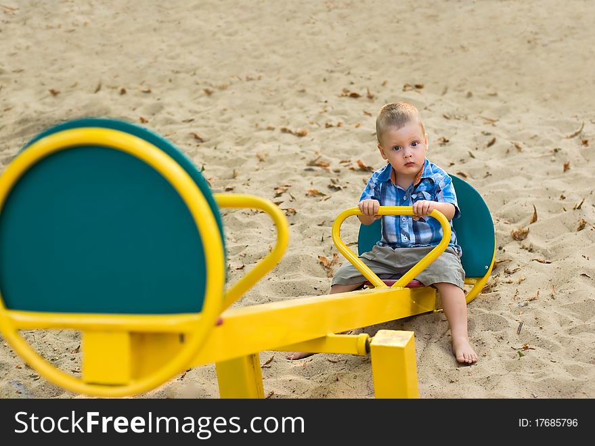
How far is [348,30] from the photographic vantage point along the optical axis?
29.7 ft

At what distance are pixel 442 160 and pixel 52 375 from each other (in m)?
3.99

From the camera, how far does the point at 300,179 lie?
16.3 feet

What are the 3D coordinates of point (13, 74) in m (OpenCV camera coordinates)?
(-3.31, -1.73, 7.99)

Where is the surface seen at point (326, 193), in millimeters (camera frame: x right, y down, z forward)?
(200, -205, 4703)

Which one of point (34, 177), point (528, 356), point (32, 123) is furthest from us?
point (32, 123)

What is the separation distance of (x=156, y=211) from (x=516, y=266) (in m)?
2.45

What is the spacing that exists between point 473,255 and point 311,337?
141 cm

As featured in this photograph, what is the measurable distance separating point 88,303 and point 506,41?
7579 millimetres

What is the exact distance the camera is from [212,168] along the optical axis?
5.31 meters

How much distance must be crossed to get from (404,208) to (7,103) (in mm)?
5658

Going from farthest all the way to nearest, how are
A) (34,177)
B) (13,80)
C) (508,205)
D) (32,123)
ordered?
(13,80) → (32,123) → (508,205) → (34,177)

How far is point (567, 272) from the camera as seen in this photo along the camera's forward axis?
334 cm

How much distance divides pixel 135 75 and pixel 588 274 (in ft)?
19.6

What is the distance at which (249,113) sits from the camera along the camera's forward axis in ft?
22.0

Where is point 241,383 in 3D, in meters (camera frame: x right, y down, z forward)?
(-0.18, 0.53, 2.27)

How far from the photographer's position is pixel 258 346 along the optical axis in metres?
1.86

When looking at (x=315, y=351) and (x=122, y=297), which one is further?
(x=315, y=351)

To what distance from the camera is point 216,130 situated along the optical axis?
20.3 feet

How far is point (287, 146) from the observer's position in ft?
18.7

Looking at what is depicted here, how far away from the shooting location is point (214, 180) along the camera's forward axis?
508 cm
